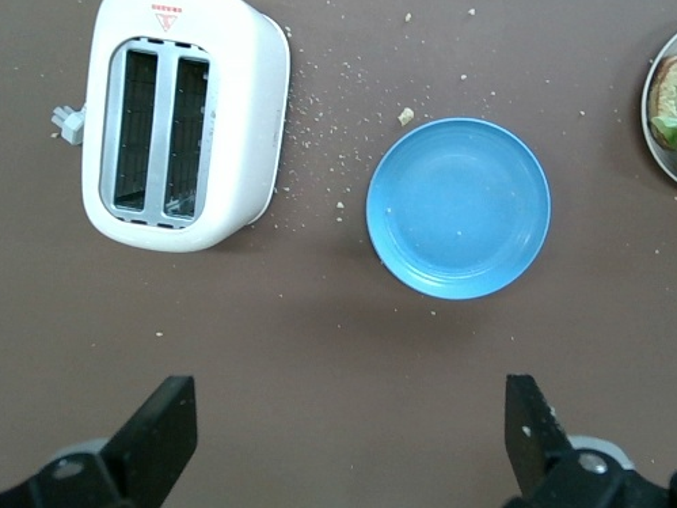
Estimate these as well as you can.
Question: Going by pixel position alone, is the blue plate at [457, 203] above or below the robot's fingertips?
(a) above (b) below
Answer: (a)

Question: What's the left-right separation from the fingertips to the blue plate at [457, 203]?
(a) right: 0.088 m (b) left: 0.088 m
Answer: (a)

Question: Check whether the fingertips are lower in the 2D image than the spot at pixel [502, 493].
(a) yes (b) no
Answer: (b)

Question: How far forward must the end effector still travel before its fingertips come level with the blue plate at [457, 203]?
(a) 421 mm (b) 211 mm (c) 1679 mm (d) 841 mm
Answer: (a)

